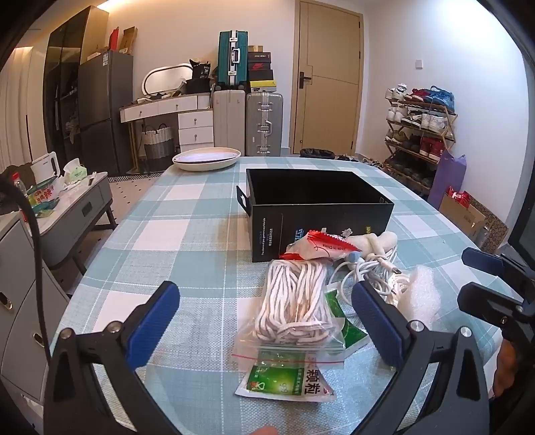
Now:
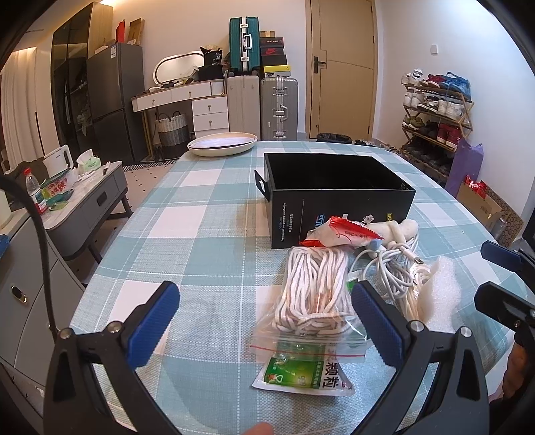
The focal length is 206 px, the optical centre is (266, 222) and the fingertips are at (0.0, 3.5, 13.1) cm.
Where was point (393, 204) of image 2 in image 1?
[371, 218]
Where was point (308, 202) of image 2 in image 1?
[287, 216]
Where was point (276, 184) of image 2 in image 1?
[257, 199]
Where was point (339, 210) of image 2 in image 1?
[318, 224]
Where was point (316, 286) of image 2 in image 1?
[295, 297]
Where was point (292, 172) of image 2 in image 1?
[272, 188]
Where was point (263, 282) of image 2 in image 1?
[243, 294]
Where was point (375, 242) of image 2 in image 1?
[353, 254]
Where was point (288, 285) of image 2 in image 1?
[268, 296]
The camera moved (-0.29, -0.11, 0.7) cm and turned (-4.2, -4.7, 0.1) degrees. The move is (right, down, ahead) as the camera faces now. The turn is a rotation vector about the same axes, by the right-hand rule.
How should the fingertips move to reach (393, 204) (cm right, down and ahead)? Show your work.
Same point in image 1: (371, 218)
Lens distortion: too large to triangulate
Estimated depth: about 20.7 cm
Right of the camera: about 14.8 cm
Down from the camera: about -2.1 cm
From the fingertips = (right, down, depth) - fingertips = (14.8, -2.1, 20.7) - (0.0, 3.5, 13.1) = (14.8, -5.6, 7.6) cm
Between the fingers? no
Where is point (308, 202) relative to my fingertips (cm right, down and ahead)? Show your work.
Same point in image 1: (287, 216)
Lens distortion: small
Corrected for the turn = (287, 216) rotated by (4.2, 4.7, -0.1) degrees = (304, 201)
Disparity in x = 304 - 308 = -4 px, too small to triangulate
Estimated depth: about 19.7 cm
Right of the camera = (x - centre x) * depth / focal length = (308 - 266) * 19.7 / 206 = 4.0 cm
Down from the camera = (y - centre y) * depth / focal length = (202 - 222) * 19.7 / 206 = -1.9 cm
From the fingertips = (right, down, depth) - fingertips = (4.0, -1.9, 19.7) - (0.0, 3.5, 13.1) = (4.0, -5.4, 6.6) cm
Between the fingers? no
